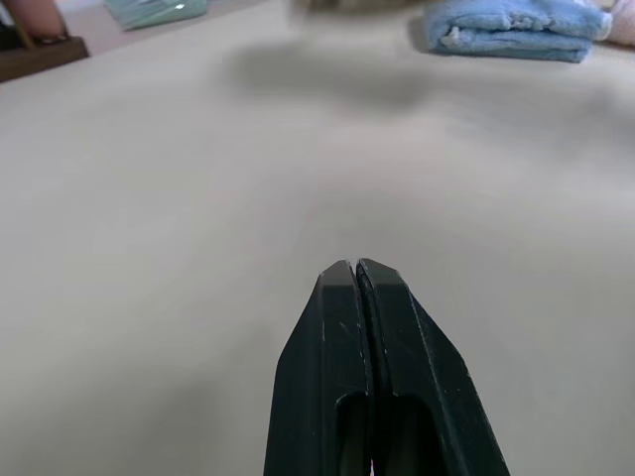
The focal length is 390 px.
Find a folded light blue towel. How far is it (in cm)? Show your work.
Position in the image: (511, 26)
Opposite edges: (416, 31), (609, 31)
Apparent span = 609 - 416 = 193 px
True span ~ 18.4 cm
Depth = focal length * true span / apparent span = 390 * 18.4 / 193 = 37.2 cm
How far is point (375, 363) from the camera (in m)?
0.064
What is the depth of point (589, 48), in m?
0.369
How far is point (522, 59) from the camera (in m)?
0.385
